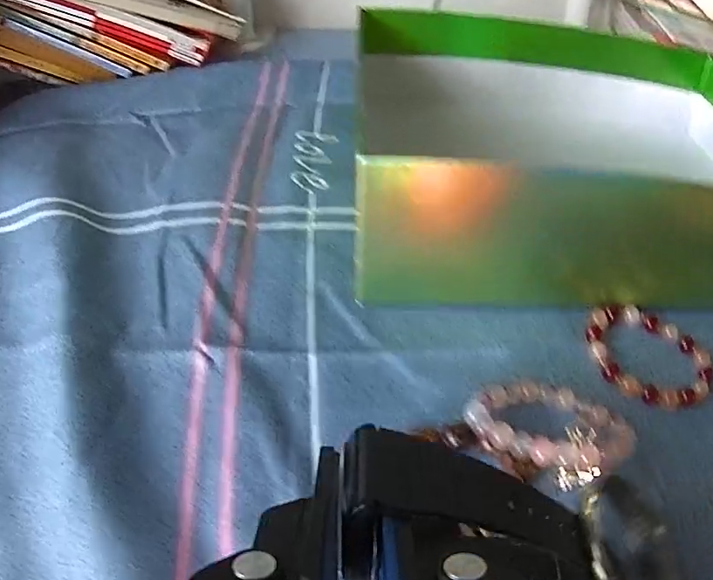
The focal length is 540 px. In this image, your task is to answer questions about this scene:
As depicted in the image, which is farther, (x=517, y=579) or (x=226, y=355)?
(x=226, y=355)

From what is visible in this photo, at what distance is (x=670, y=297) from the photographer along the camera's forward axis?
8.78 inches

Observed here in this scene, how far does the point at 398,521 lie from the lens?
86 millimetres

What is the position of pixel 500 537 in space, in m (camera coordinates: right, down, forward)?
(0.028, 0.048, 0.093)

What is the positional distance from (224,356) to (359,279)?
2.48 inches

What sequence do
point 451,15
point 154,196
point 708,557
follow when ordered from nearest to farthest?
point 708,557 < point 154,196 < point 451,15

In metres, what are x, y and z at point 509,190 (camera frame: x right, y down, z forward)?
(0.055, -0.036, 0.185)

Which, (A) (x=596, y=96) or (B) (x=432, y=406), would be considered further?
(A) (x=596, y=96)

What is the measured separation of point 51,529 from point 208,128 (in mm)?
275

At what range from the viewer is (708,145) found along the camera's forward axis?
0.341 metres

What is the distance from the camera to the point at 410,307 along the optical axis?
230 millimetres

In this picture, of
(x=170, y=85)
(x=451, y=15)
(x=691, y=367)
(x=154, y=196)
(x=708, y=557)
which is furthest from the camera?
(x=170, y=85)

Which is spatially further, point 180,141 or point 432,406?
point 180,141

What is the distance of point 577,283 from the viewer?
0.217 metres

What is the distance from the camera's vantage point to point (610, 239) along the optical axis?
0.199 m

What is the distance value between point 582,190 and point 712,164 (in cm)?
24.9

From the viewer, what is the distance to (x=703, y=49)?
31.6cm

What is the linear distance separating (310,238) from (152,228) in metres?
0.086

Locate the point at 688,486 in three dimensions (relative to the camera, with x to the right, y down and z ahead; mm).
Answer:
(126, 72, 164)

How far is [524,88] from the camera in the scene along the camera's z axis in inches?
13.89

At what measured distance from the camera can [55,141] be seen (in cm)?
34.6

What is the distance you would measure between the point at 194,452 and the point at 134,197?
175 millimetres

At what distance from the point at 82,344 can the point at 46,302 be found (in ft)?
0.125
